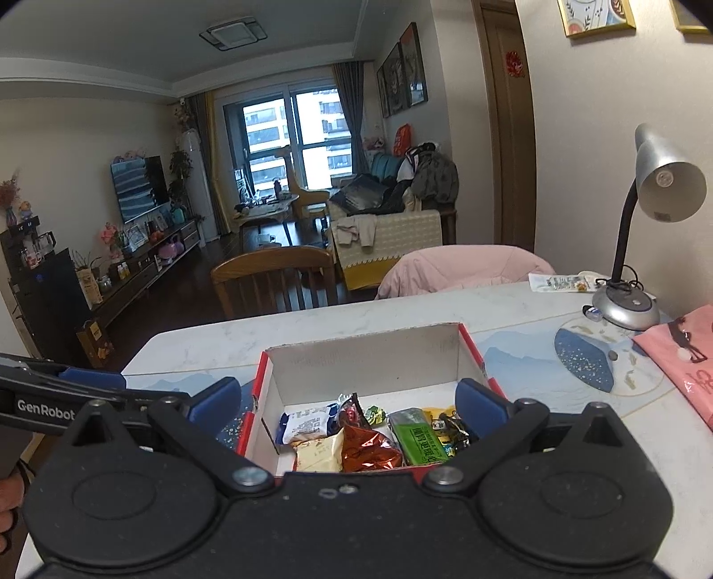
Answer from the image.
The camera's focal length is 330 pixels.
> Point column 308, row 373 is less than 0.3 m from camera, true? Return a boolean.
False
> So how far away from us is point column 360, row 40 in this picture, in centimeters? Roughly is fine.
288 cm
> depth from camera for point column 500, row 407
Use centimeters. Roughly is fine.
9 cm
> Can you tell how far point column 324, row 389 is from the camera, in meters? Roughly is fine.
0.48 m
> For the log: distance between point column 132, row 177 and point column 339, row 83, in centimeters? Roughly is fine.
305 cm
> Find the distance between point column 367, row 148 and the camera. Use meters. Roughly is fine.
4.46 m
